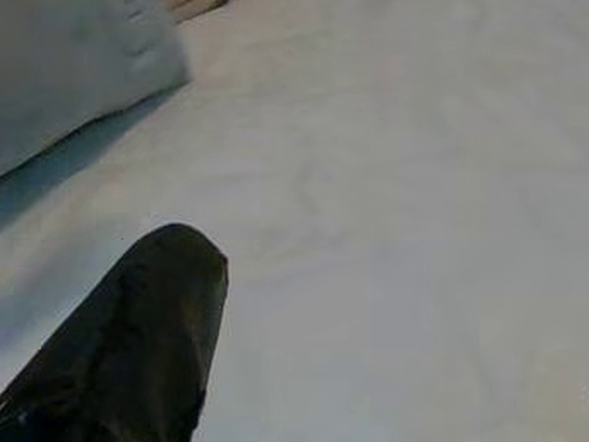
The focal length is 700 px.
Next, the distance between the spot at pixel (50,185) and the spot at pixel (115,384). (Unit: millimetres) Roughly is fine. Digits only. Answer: 419
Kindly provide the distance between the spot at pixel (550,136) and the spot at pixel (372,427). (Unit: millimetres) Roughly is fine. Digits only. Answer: 291
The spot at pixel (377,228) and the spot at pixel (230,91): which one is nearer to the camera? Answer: spot at pixel (377,228)
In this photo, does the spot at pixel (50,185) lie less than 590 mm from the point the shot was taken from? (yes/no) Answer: yes
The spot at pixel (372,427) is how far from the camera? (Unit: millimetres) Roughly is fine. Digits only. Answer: 308
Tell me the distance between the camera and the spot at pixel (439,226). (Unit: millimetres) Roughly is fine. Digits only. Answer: 416
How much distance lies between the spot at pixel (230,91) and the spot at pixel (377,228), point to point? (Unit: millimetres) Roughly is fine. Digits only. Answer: 210
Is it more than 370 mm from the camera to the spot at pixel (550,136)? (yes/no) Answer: yes
